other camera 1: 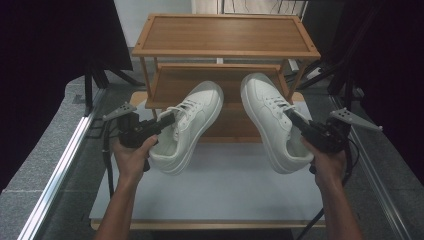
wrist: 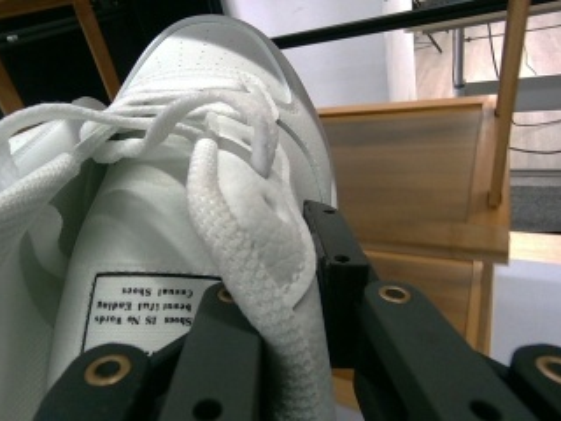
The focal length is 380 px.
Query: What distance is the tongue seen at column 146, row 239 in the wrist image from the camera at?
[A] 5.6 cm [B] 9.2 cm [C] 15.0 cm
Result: B
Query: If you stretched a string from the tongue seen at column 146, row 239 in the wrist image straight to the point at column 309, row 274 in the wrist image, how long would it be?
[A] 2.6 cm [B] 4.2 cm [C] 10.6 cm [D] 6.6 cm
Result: B
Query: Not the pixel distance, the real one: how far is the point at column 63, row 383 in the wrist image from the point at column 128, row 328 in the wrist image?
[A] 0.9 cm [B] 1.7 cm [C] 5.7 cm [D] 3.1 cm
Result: D
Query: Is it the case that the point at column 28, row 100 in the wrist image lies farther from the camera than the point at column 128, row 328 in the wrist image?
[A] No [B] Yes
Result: B
